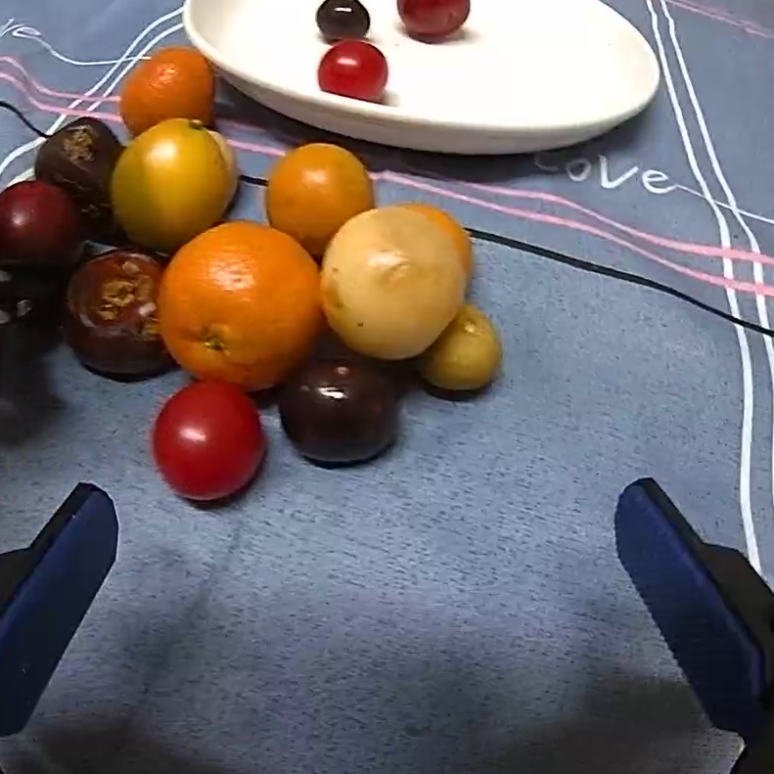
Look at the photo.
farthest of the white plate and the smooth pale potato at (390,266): The white plate.
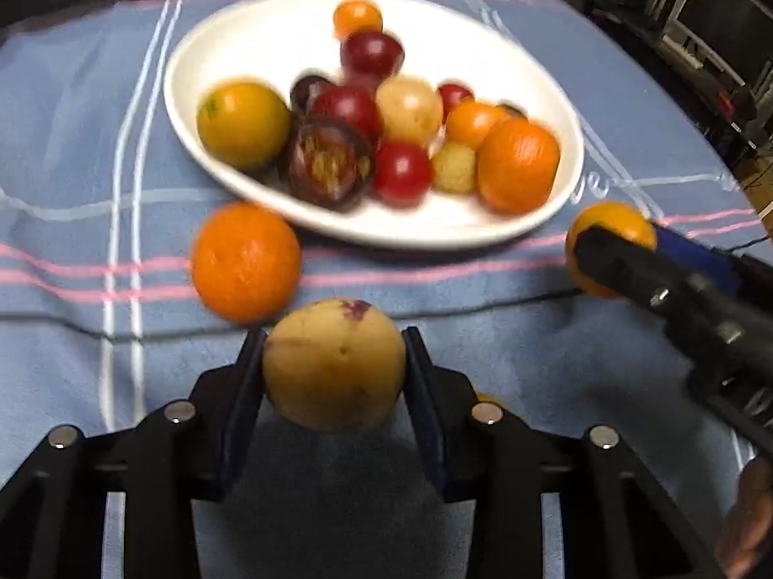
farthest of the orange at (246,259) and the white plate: The white plate.
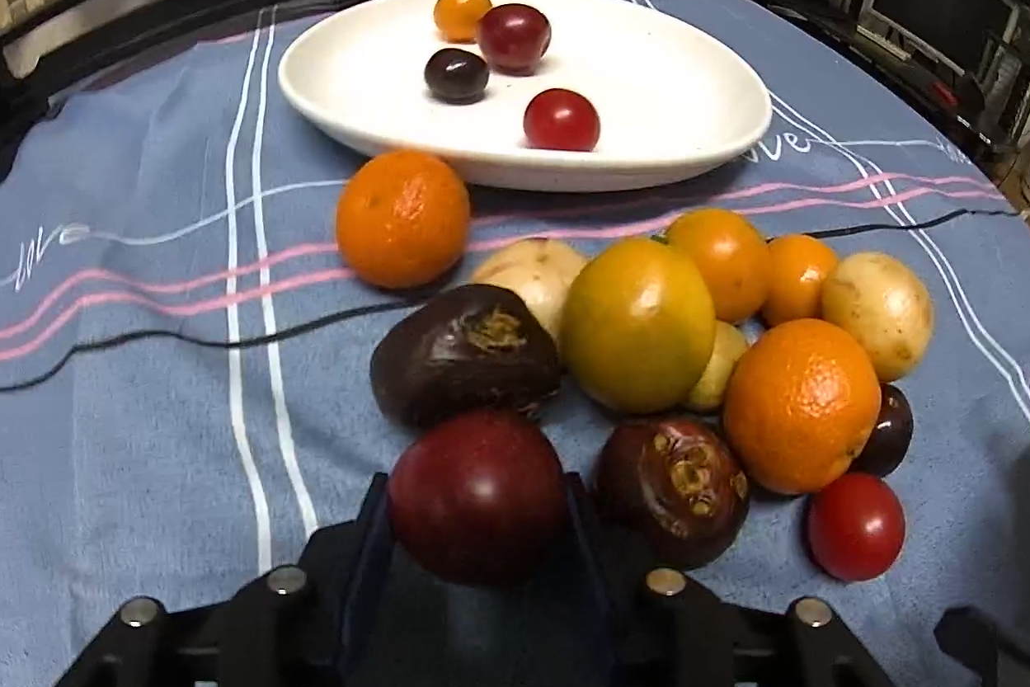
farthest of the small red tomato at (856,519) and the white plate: The white plate.
